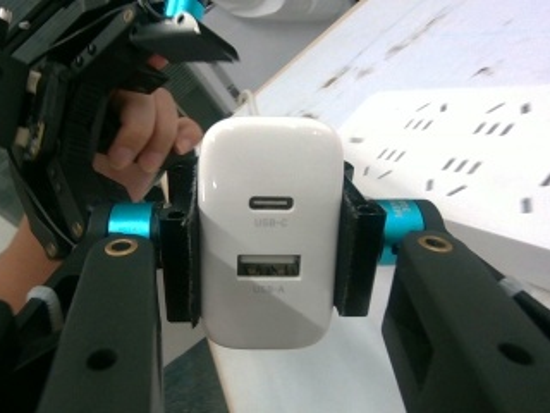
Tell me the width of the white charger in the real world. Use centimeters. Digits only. 3.4
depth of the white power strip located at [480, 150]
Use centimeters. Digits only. 17.3
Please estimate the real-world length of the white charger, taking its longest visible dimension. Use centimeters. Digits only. 6.0
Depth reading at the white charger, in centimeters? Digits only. 9.0
